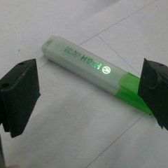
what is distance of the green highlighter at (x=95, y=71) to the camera It's 13.8 centimetres away.
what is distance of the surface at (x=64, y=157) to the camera It's 11.7 centimetres away.
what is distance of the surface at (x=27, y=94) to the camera It's 9.0 centimetres away.
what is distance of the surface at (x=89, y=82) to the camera It's 14.7 centimetres away.
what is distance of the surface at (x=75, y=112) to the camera It's 13.4 centimetres away.
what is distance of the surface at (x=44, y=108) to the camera It's 13.4 centimetres away.
